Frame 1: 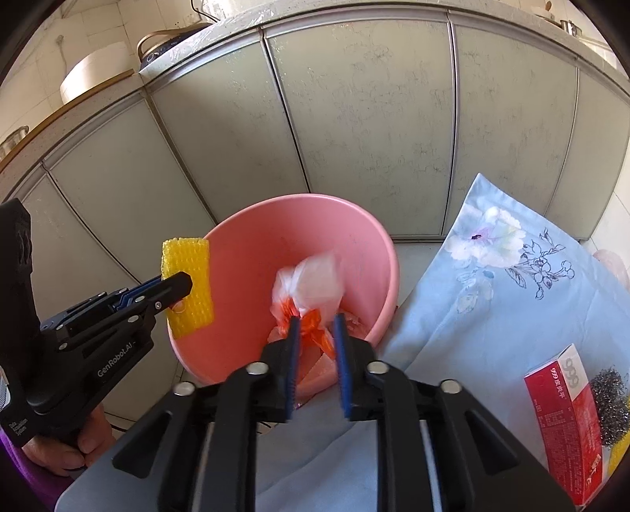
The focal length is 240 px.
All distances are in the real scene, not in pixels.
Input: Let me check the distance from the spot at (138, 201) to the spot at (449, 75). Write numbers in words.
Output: Eighty centimetres.
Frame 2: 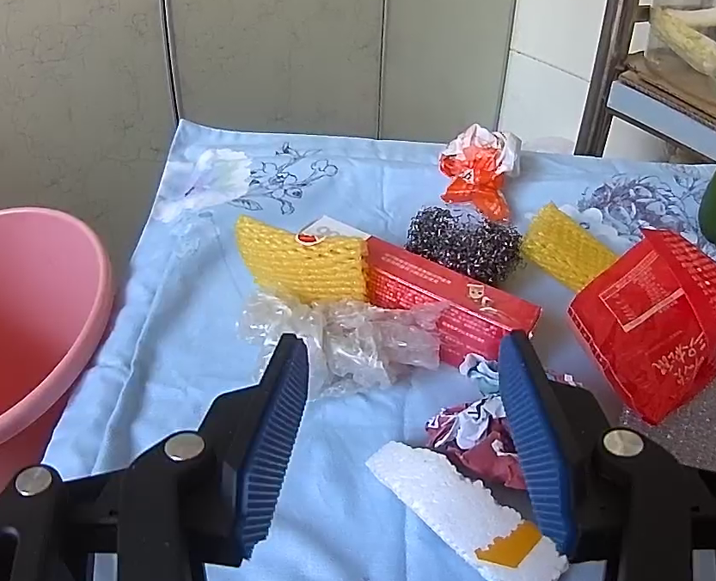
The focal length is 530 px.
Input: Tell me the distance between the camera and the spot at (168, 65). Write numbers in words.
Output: Sixty-nine centimetres.
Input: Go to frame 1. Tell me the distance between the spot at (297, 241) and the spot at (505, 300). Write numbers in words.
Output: Twenty-five centimetres.
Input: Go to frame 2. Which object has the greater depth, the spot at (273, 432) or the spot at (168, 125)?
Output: The spot at (168, 125).
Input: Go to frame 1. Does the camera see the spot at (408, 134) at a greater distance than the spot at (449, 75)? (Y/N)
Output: Y.
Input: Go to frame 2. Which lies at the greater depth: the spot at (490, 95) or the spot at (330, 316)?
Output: The spot at (490, 95).
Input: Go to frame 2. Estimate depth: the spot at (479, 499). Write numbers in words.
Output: Twenty centimetres.
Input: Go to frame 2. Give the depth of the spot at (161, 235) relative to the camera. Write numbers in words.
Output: Thirty-five centimetres.
